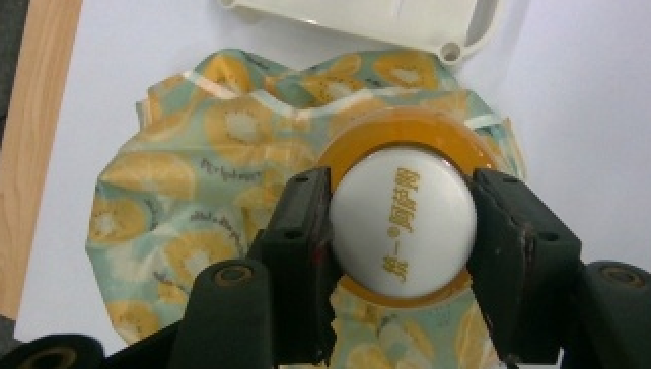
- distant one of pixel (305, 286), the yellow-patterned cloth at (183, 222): yellow-patterned cloth at (183, 222)
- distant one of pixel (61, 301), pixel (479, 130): pixel (61, 301)
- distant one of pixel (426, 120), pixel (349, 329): pixel (349, 329)
